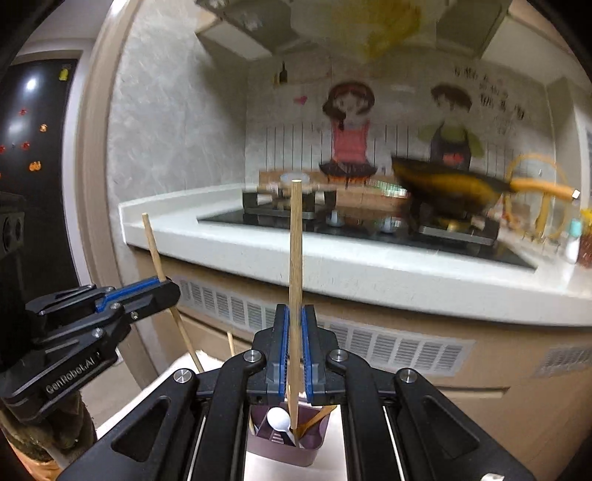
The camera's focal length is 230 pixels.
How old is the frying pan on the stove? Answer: The photo can't show how old the frying pan is.
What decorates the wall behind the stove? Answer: Cartoon figures and lettering
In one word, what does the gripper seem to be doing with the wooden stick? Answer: Grasping
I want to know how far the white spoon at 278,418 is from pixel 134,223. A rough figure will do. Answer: 561 millimetres
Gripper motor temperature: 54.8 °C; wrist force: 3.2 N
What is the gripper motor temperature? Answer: The gripper motor temperature is 54.8 °C.
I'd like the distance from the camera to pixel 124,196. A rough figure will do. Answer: 480 millimetres
